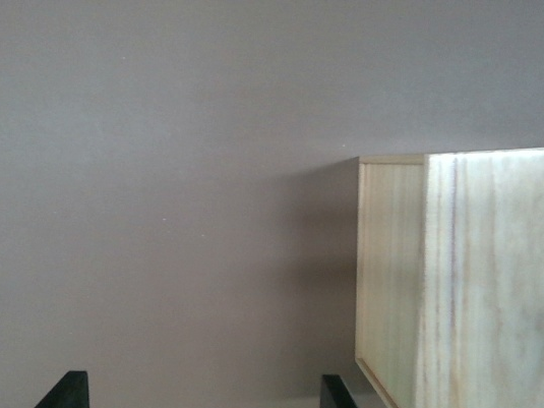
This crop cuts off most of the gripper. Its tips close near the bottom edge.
1. Does the block lie on the left-hand or right-hand side of the gripper?
(A) right (B) left
(A) right
2. If we only count the gripper's forward direction, how far is the block from the fingertips?
(A) 57.9 cm (B) 39.9 cm (C) 27.5 cm (D) 84.0 cm
(C) 27.5 cm
